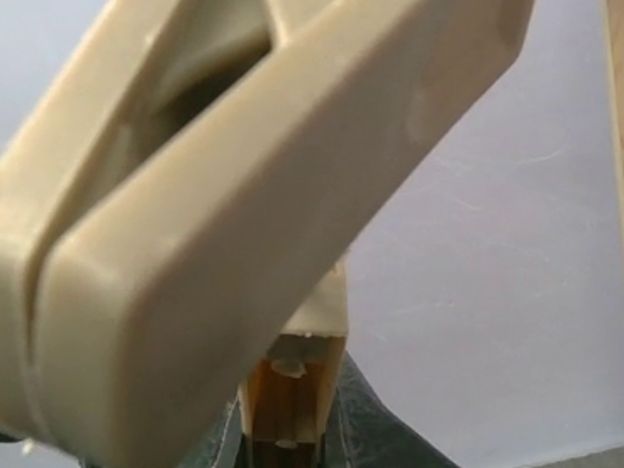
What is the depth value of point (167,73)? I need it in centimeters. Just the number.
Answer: 6.6
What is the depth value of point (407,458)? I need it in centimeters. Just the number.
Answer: 8.6
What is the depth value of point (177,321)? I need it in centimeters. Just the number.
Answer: 5.5
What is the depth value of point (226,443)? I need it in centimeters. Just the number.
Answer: 9.3
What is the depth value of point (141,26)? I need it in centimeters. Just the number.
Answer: 6.6
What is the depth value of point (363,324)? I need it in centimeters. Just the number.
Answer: 76.1
